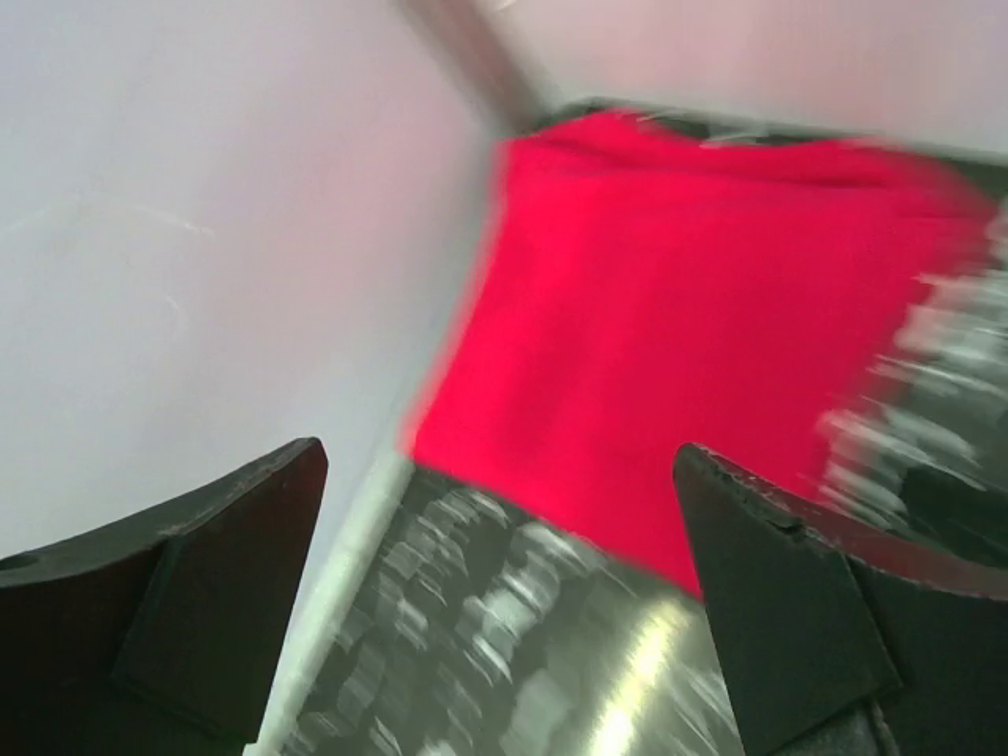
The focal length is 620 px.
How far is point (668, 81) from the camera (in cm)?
35.6
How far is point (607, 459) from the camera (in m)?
0.342
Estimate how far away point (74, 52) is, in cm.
23.0
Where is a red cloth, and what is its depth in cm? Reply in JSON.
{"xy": [684, 290], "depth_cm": 34.8}
